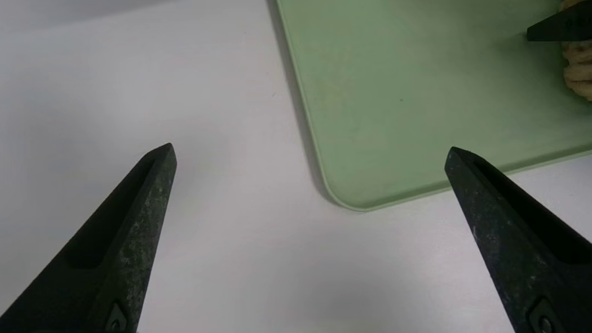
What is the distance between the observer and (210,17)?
32.2 centimetres

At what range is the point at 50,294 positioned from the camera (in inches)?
2.71

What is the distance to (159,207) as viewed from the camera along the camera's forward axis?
113 mm

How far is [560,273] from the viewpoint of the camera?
0.241 feet

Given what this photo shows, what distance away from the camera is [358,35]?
329mm

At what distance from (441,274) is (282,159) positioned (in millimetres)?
171

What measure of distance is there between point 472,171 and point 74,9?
351 mm

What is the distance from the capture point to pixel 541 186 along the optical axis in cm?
33.2

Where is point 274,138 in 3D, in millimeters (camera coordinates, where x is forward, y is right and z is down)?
(317, -19, -24)

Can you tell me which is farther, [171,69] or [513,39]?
[513,39]

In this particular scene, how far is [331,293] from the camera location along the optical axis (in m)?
0.31

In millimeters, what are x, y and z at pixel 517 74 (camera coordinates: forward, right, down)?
(338, 202, -84)

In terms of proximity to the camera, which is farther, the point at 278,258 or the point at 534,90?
the point at 534,90

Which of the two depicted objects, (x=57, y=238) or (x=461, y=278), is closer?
(x=57, y=238)

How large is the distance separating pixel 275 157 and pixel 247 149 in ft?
0.09

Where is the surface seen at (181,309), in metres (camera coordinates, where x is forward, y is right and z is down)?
(0.298, -0.096, 0.119)

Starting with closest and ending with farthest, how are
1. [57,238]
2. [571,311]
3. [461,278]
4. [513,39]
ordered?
[571,311] < [57,238] < [461,278] < [513,39]

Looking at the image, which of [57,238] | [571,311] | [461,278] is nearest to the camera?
[571,311]

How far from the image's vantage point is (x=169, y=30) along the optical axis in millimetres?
318

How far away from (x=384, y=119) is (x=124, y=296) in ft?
0.91

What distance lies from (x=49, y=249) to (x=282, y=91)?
9.40 inches

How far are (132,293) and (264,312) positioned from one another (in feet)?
0.77

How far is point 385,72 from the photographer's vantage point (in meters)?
0.33
